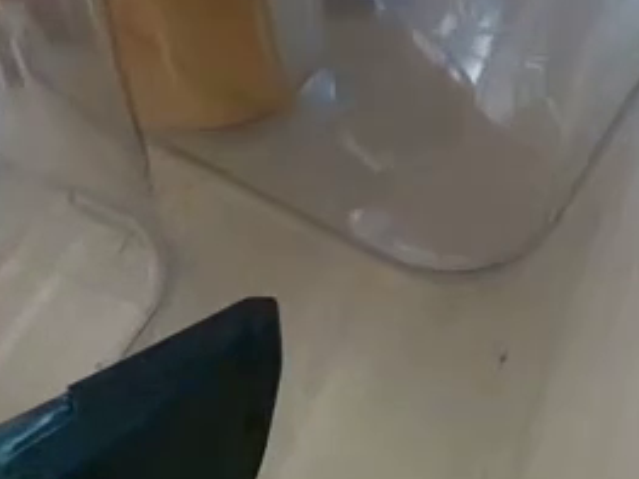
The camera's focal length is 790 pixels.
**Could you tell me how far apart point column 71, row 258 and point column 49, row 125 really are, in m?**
about 0.052 m

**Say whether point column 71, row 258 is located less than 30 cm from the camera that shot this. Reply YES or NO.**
YES

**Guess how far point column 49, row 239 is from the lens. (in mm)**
about 216 mm

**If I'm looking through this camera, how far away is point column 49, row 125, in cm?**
about 24.3 cm

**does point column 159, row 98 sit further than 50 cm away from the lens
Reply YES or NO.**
NO

